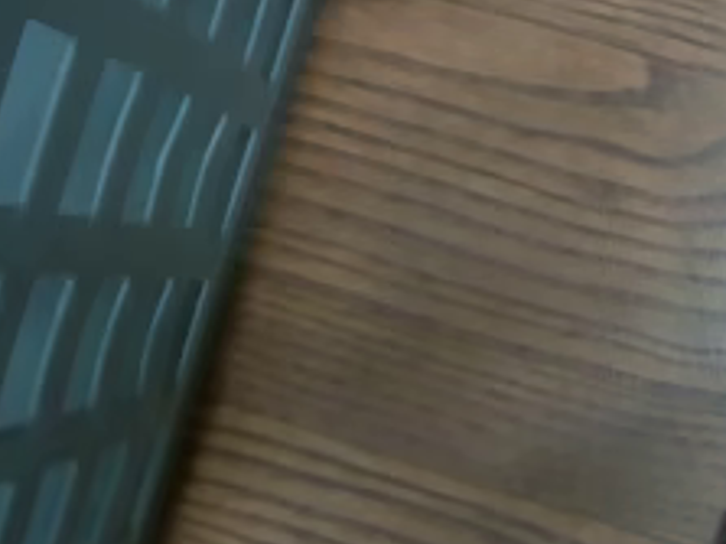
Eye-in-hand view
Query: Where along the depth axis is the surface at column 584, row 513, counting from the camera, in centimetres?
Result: Depth: 27.6 cm.
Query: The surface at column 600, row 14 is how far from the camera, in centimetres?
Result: I'd estimate 28.2 cm.
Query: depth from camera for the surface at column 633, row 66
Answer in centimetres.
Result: 27.8 cm, roughly.
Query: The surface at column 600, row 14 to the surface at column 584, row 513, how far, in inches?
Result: 5.3 in or so.
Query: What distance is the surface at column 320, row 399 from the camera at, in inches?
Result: Approximately 11.8 in.
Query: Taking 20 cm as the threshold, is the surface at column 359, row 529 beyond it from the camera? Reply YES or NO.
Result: YES
